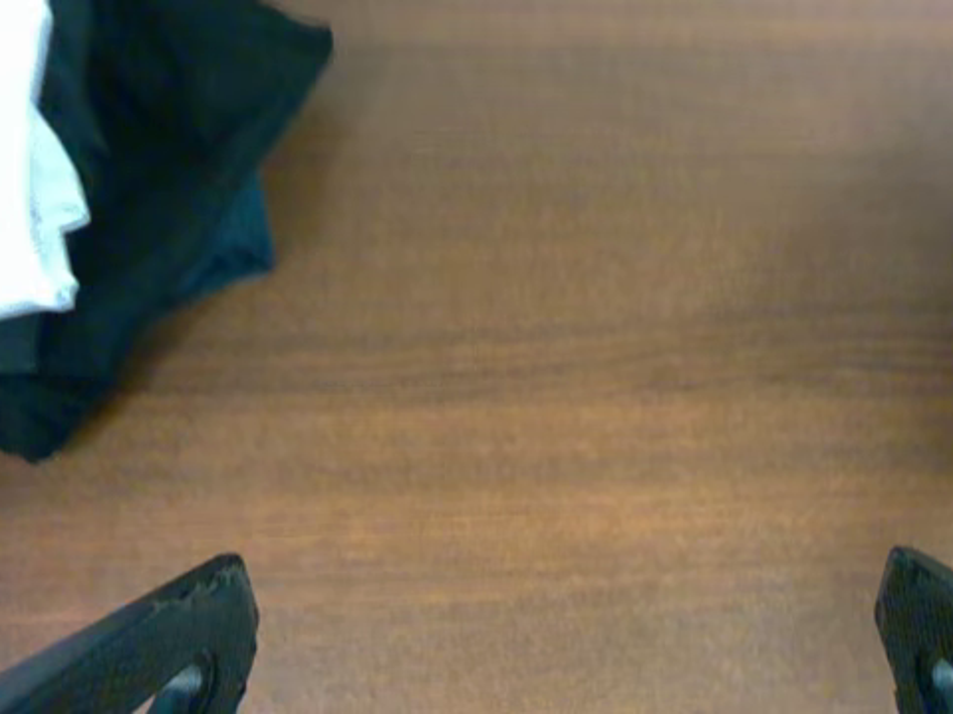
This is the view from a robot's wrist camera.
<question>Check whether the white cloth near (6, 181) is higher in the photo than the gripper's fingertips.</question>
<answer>yes</answer>
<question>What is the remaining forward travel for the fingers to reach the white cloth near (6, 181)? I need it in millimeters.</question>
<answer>about 190 millimeters</answer>
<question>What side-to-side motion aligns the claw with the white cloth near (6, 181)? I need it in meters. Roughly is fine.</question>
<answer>0.23 meters left</answer>
